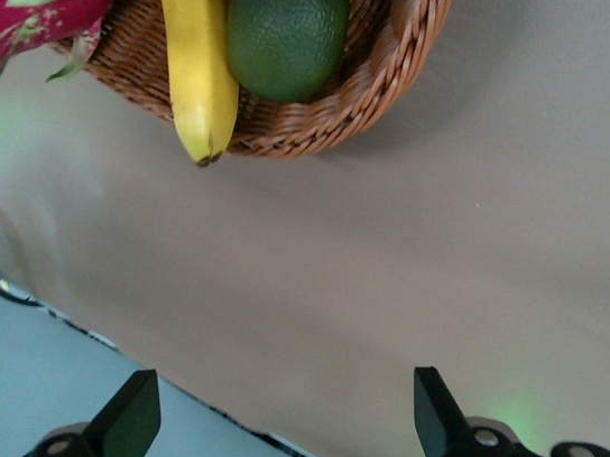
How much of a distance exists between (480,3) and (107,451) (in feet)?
0.868

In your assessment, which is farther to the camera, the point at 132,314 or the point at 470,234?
the point at 132,314

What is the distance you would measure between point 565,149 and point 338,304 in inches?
9.41

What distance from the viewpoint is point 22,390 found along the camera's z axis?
0.699 metres

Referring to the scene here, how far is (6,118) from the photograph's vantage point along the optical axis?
0.476 metres

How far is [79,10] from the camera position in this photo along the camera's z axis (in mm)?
244

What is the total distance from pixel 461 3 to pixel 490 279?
0.199 m

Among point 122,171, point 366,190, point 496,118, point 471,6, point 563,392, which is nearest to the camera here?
point 471,6

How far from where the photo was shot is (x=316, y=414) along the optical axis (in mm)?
557

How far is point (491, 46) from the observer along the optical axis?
24.3cm

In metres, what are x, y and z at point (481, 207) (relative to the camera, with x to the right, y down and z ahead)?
(0.124, -0.015, 0.302)

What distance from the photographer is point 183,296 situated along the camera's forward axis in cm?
52.8

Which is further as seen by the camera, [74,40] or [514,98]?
[74,40]

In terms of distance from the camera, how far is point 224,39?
24.5 cm

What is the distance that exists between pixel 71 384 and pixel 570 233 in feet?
2.423

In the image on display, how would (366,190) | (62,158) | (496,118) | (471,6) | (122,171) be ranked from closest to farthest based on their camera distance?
(471,6), (496,118), (366,190), (122,171), (62,158)

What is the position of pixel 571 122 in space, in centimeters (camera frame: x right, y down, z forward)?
(15.7, -6.2, 24.8)

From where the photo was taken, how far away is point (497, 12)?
0.233 m

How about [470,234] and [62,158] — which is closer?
[470,234]

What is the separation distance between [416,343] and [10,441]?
2.092 ft

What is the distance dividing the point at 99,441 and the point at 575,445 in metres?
0.117

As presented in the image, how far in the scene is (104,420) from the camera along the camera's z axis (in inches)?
4.66

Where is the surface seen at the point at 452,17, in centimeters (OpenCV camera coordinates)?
(8.5, -12.1, 24.3)
